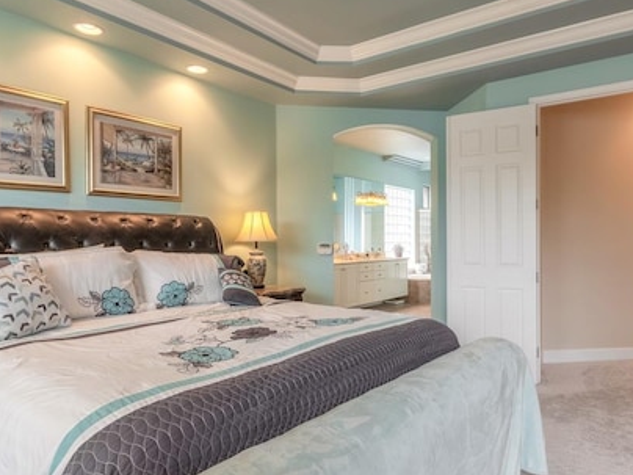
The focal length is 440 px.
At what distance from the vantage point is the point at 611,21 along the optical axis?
2896 millimetres

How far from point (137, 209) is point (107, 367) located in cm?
220

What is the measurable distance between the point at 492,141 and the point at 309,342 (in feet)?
8.97

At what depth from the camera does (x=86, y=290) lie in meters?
2.47

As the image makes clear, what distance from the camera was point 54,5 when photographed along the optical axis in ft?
9.00

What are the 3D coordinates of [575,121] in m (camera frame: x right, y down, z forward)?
(2.67, -1.19, 4.33)

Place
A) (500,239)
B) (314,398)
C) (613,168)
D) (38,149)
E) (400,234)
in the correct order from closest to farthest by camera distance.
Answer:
1. (314,398)
2. (38,149)
3. (500,239)
4. (613,168)
5. (400,234)

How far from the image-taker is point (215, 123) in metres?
4.08

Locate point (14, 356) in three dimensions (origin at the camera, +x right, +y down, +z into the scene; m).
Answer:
(-1.06, 0.42, 1.65)

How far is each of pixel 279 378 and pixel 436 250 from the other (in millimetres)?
3821

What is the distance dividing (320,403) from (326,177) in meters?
3.49

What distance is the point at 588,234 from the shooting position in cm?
433

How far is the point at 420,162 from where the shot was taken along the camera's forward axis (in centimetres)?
910

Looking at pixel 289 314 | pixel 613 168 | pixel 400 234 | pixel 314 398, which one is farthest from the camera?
pixel 400 234

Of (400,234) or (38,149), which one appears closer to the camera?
(38,149)

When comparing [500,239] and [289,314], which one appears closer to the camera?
[289,314]

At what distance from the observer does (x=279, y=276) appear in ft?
15.3

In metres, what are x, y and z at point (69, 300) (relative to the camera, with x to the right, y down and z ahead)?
(-1.27, 0.33, 2.40)

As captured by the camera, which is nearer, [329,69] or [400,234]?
[329,69]

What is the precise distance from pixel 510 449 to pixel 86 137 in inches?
126

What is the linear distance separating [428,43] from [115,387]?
10.6ft

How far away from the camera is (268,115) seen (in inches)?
181

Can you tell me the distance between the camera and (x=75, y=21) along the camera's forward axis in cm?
294
